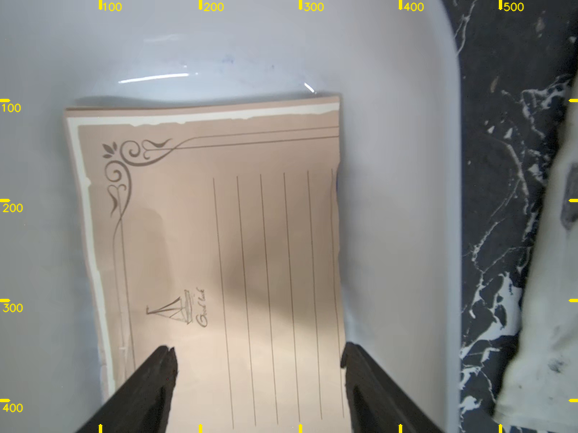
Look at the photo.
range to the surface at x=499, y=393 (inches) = 6.9
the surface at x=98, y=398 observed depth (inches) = 4.8
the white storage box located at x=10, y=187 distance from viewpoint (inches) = 4.1
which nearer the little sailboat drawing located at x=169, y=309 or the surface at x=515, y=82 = little sailboat drawing located at x=169, y=309
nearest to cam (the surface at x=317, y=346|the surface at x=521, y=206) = surface at x=317, y=346
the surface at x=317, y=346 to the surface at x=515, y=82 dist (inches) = 7.4
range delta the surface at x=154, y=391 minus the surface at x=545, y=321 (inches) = -3.9
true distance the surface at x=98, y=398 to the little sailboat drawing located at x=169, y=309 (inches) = 2.6
